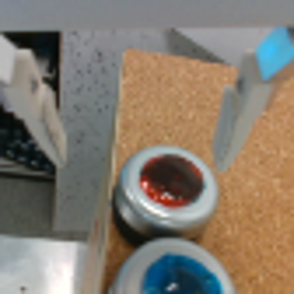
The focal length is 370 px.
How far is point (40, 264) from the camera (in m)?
0.66
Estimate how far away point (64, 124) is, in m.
1.25
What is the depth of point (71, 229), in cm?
162.8
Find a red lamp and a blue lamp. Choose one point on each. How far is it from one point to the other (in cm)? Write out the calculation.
Red lamp: at (169, 180), depth ≈ 23.8 cm
Blue lamp: at (169, 278), depth ≈ 18.9 cm
Gap across the image ≈ 4.6 cm
Depth gap = 23.8 - 18.9 = 4.9 cm
Straight-line distance = √(gap across the image² + depth gap²) = √(4.6² + 4.9²) = 6.7 cm
